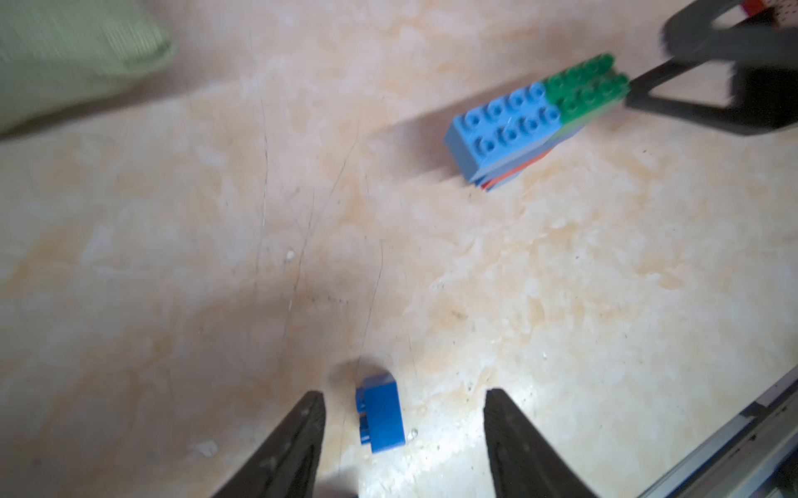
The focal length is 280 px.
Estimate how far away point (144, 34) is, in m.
0.13
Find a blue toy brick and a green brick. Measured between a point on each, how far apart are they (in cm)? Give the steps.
Blue toy brick: pixel (491, 133), depth ≈ 16.0 cm
Green brick: pixel (586, 89), depth ≈ 17.6 cm
Gap in the image plane ≈ 7.2 cm
Depth gap = 17.6 - 16.0 = 1.6 cm
Straight-line distance = √(gap in the image plane² + depth gap²) = √(7.2² + 1.6²) = 7.4 cm
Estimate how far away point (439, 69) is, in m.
0.26
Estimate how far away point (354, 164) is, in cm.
22.6
